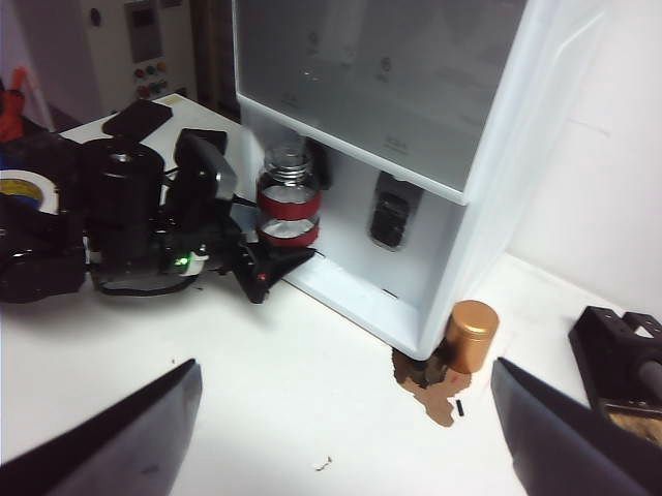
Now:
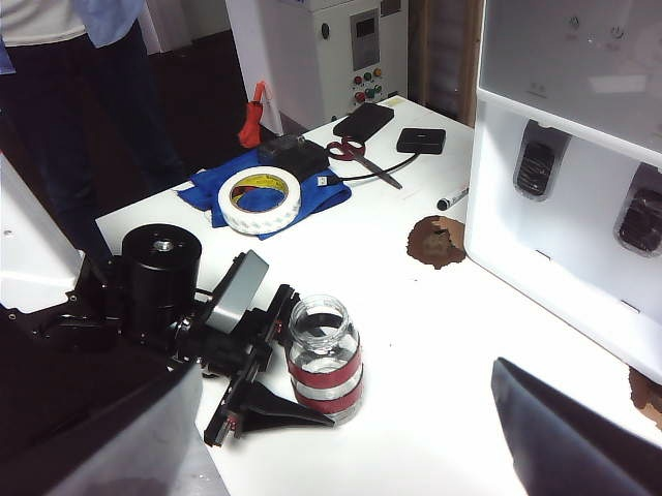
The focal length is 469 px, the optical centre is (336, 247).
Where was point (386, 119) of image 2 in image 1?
[163, 118]
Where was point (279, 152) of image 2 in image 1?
[30, 152]
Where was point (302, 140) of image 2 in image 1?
[59, 138]
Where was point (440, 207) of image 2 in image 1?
hidden
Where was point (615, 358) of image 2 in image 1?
[381, 341]
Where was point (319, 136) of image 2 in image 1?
[82, 135]
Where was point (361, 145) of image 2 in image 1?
hidden
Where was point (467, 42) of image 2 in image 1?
hidden
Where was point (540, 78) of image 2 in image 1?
[291, 88]
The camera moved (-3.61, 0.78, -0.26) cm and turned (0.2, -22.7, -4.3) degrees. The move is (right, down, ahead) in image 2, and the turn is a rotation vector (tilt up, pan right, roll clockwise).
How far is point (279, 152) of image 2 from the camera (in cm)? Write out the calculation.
In image 1: (30, 152)
Lens distortion: small
Without the rotation = (30, 152) rotated by (-0.2, 22.7, 4.3) degrees = (256, 154)
Disparity in x = 256 - 279 = -23 px
Pixels from centre = 256 - 336 = -80 px
Depth = (focal length * move right - pixels from centre * move ahead) / disparity = (469 * (-3.61) - (-80) * (-0.26)) / (-23) = (-1693.09 - 20.8) / (-23) = -1713.89 / (-23) = 74.5 cm
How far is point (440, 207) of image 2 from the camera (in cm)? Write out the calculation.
In image 1: hidden, so can't triangulate
Estimated depth ~ 67.1 cm
